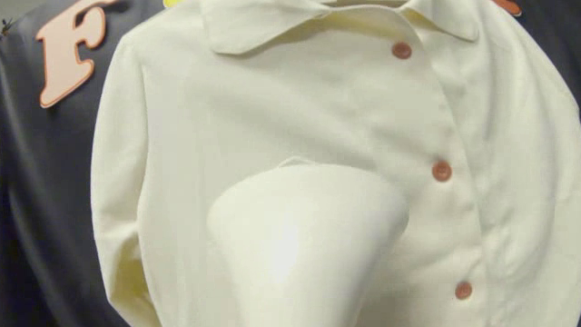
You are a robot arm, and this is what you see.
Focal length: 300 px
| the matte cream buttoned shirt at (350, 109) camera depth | 17.5cm. |
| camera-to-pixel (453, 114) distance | 17.8cm. |
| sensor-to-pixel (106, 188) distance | 17.2cm. |
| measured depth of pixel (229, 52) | 18.1cm. |
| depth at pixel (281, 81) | 17.8cm. |
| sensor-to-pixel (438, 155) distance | 17.3cm. |
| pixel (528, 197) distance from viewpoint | 18.0cm. |
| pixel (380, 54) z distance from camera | 18.0cm. |
